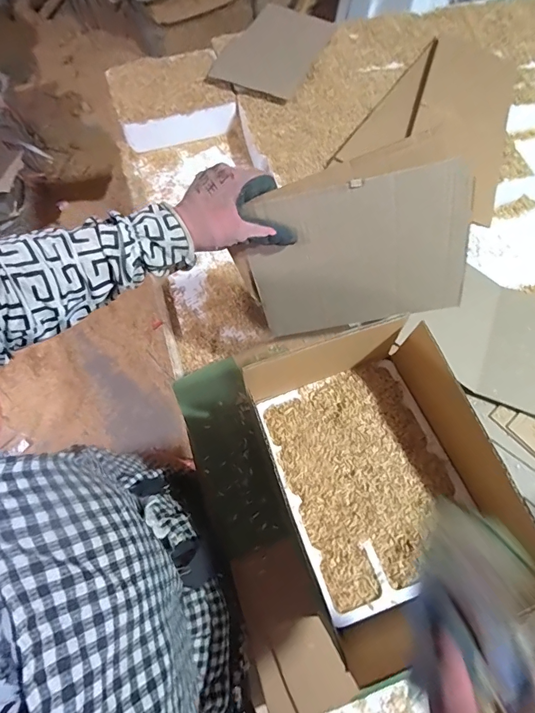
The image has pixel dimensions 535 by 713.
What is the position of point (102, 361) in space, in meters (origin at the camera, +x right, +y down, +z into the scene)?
(-0.640, 0.019, 1.574)

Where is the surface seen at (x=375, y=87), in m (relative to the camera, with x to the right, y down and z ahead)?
(0.233, -0.580, 0.876)

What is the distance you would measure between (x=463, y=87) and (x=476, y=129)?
0.421ft

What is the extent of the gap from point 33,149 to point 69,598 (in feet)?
6.190

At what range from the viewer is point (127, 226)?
0.386 metres

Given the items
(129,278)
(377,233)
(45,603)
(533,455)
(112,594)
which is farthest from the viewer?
(533,455)

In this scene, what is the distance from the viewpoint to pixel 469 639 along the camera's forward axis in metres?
0.216

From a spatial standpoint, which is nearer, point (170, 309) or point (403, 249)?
point (403, 249)

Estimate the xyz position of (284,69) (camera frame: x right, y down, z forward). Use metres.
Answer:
(0.042, -0.697, 0.988)

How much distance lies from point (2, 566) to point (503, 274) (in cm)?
88.1

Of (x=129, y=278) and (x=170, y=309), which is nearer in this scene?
(x=129, y=278)

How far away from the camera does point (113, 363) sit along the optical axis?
5.149ft

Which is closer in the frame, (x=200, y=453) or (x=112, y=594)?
(x=112, y=594)

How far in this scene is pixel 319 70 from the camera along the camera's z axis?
2.923ft

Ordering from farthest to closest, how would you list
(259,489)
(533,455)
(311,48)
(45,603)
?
(311,48) > (533,455) > (259,489) > (45,603)

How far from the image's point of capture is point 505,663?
0.228 metres

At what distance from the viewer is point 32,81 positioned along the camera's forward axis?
6.815ft

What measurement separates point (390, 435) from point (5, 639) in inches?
14.93

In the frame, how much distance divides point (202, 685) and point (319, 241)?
0.458m

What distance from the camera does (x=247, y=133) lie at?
2.719 ft

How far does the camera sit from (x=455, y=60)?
905mm

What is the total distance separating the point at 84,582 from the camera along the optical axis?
0.217 meters

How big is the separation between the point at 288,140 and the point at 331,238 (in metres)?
0.478
